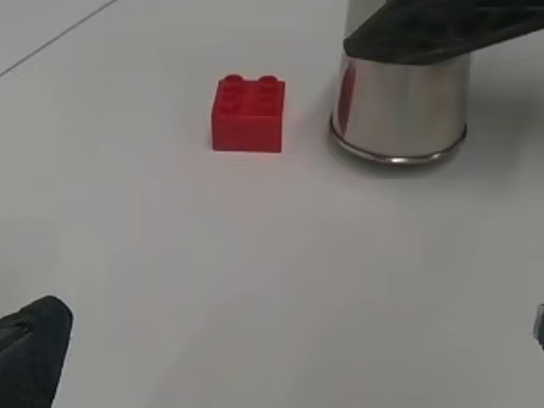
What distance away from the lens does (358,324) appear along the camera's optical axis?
0.756ft

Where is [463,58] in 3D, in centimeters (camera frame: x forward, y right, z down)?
(27.1, 7.2, -5.5)

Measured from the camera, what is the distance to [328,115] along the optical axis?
32.6 cm

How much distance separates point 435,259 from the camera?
0.257 meters

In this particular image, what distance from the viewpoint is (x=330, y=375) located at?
8.38 inches

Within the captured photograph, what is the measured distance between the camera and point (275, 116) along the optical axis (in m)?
0.297

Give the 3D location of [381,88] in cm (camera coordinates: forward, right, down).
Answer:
(27.2, 4.1, -4.4)

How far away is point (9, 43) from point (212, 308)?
223mm

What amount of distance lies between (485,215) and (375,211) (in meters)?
0.043

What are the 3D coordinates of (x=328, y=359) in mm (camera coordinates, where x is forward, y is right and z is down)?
(218, 18, 50)

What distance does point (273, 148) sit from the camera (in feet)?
0.999

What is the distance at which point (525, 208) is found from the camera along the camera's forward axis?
0.281m

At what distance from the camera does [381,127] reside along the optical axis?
11.07 inches

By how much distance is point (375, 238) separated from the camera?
0.871ft
